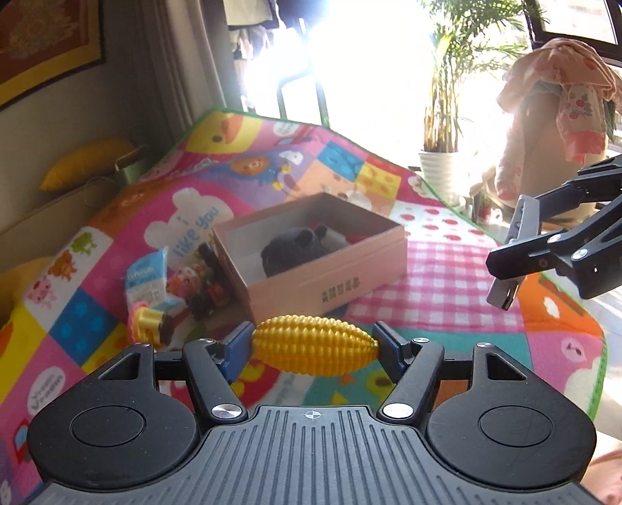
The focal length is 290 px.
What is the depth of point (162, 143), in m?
0.814
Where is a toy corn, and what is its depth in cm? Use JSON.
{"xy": [314, 345], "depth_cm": 12.5}
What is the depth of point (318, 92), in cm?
245.4
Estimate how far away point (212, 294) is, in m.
0.349
